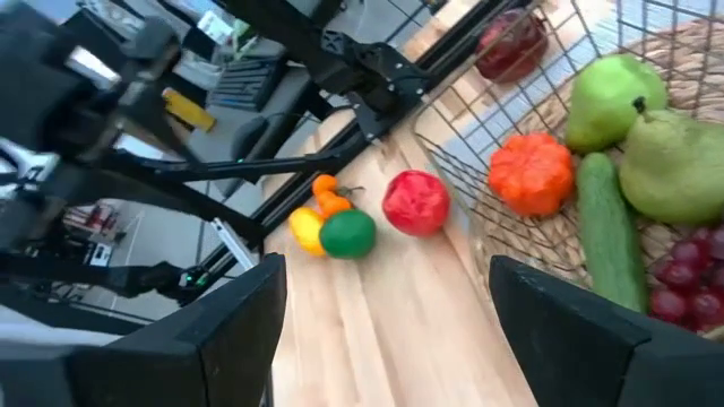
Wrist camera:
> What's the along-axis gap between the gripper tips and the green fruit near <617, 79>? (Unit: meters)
0.231
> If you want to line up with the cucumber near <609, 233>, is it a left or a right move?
right
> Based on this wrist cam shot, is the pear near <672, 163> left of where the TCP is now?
no
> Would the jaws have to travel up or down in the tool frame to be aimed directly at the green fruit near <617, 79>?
up
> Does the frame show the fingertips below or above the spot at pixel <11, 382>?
above
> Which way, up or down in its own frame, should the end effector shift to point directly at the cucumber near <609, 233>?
down
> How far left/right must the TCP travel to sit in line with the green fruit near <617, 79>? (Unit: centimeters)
20.9 to the right
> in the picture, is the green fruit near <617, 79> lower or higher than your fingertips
higher
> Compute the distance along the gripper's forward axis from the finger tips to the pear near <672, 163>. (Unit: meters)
0.148
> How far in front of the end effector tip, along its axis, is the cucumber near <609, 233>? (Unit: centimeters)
16.3
